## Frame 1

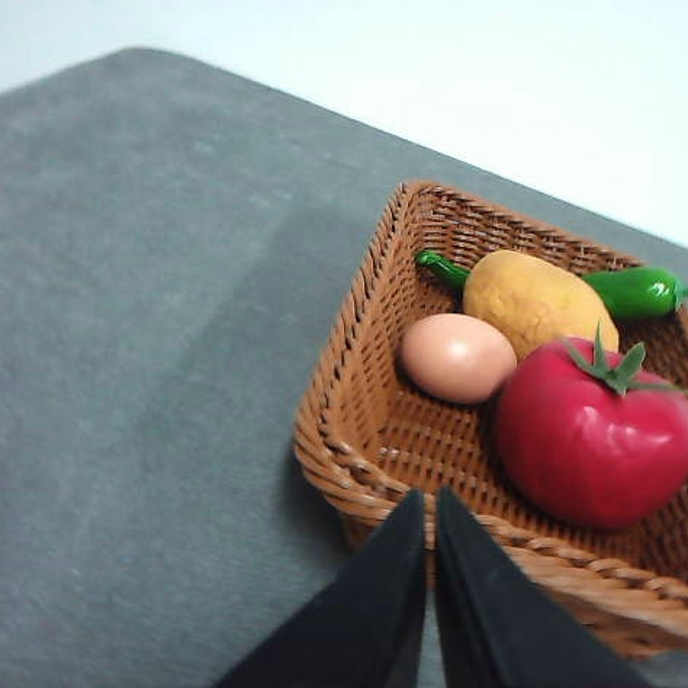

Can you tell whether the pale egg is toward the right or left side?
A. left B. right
B
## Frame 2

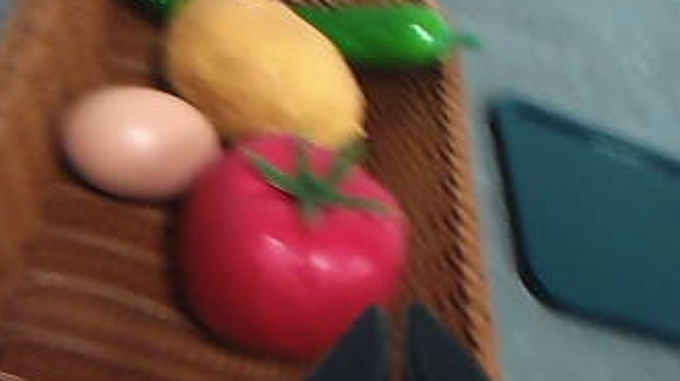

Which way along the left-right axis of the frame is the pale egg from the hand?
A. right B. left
B
